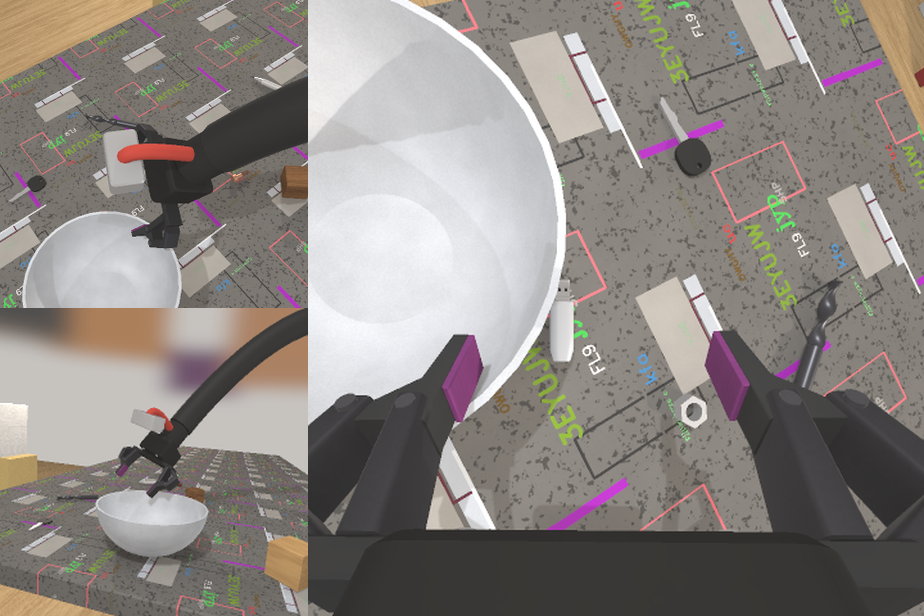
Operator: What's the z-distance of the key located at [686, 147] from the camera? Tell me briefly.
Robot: That's 20.6 cm.
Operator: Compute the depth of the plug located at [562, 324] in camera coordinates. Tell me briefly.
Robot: It's 16.0 cm away.
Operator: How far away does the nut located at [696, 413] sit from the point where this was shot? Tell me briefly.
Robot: Depth: 19.0 cm.
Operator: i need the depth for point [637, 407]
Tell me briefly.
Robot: 18.2 cm.
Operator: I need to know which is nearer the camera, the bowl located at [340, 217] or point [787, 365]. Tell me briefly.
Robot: The bowl located at [340, 217] is the nearer one.
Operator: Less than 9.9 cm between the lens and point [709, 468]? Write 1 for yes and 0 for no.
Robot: 0
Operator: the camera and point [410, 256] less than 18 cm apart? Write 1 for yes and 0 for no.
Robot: 1
